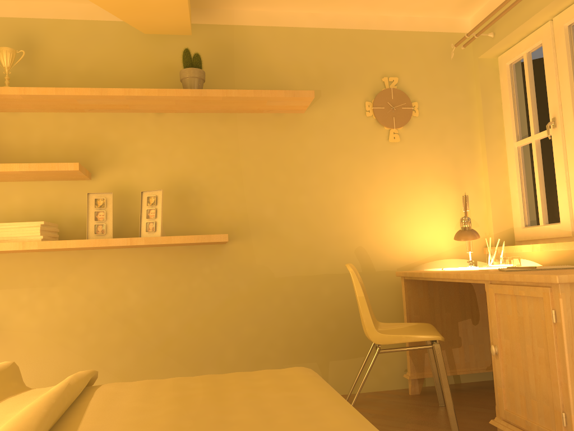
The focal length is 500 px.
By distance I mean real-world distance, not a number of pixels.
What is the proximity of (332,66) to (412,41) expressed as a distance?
0.59m

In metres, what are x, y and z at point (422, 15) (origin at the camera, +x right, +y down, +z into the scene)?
(0.91, -1.33, 3.32)

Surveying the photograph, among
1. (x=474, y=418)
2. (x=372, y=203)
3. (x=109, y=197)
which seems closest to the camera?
(x=474, y=418)

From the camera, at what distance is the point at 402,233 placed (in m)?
3.16

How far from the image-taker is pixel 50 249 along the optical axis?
257 cm

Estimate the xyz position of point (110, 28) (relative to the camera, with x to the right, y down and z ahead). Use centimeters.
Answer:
(-106, -112, 298)

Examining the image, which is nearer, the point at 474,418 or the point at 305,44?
the point at 474,418

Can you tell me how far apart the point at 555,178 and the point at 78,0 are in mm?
2963

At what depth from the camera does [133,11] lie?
260cm

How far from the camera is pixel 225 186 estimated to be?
2997mm

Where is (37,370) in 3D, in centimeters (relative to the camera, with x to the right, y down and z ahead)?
(-136, 84, 272)

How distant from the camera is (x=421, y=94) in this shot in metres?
3.28

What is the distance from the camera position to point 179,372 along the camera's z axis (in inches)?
112

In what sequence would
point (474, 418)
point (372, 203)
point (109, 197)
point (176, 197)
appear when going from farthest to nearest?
point (372, 203), point (176, 197), point (109, 197), point (474, 418)

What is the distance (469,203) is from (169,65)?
2.10 meters

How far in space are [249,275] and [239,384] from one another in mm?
1387

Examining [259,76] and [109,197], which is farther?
[259,76]

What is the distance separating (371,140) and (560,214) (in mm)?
1170

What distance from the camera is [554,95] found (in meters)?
2.80

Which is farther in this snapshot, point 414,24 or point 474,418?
point 414,24

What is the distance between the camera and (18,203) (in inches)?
110

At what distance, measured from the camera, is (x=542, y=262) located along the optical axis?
9.04 ft

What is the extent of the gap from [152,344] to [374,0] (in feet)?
8.08
